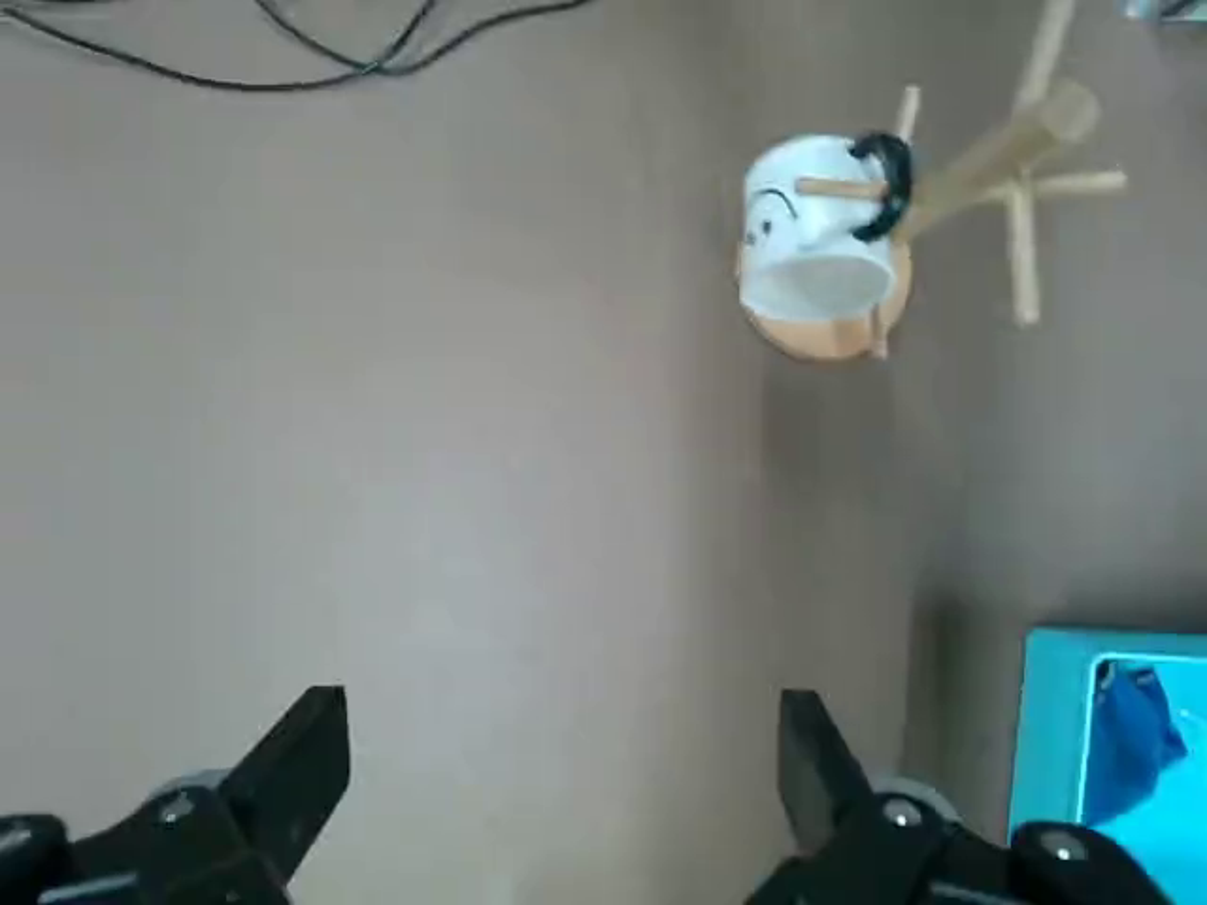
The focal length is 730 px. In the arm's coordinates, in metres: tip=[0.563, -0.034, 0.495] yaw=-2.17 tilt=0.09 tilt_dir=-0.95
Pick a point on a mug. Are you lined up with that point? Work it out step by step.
Mug: pixel (815, 253)
Going straight down, the gripper lands at: (590, 495)
Error right in the image ≈ 0.137 m
Error up in the image ≈ 0.164 m
Image right, in the arm's axes = (cos(yaw), sin(yaw)) = (cos(-2.17), sin(-2.17)) = (-0.564, -0.826)
Image up, in the arm's axes = (-sin(yaw), cos(yaw)) = (0.826, -0.564)
Move = error right × image right + error up × image up = 0.137 × (-0.564, -0.826) + 0.164 × (0.826, -0.564) = (0.058, -0.206) m
Target = tip + move = (0.563, -0.034) + (0.058, -0.206) = (0.621, -0.240) m
Length of the move = √(0.058² + (-0.206)²) = 0.214 m
Lined up (within 0.02 m)? 0.214 ≥ 0.02, so no
